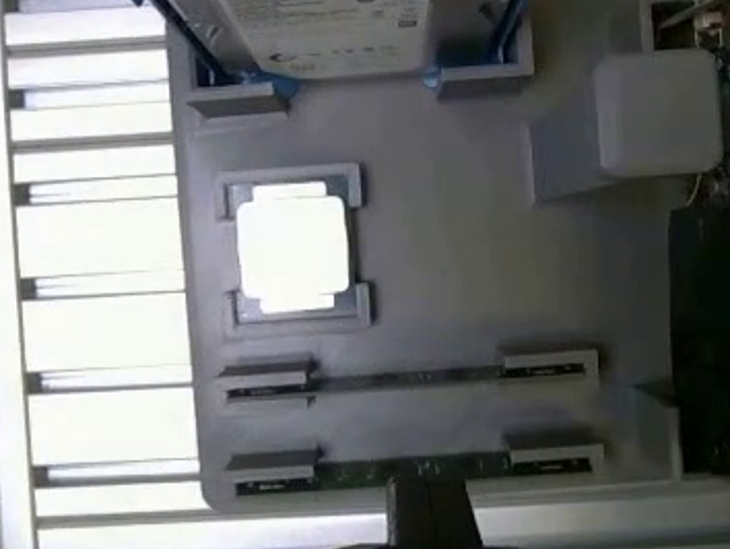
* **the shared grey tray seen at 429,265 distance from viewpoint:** 327 millimeters
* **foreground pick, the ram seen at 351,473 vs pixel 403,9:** pixel 403,9
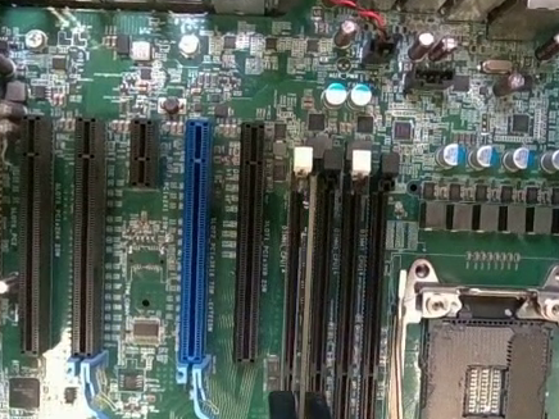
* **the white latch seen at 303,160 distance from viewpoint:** 180 millimeters
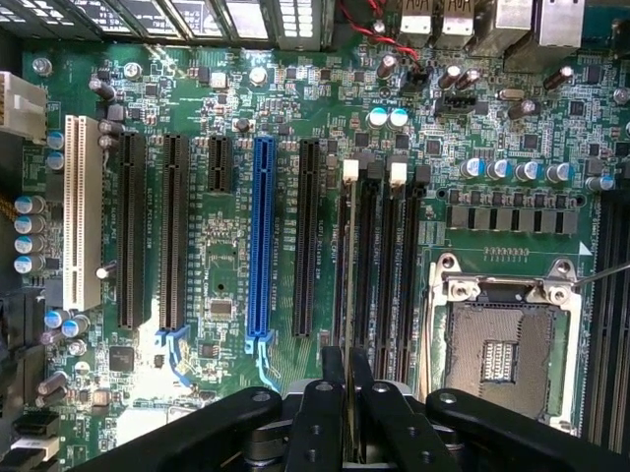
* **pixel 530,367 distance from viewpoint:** 186 millimeters
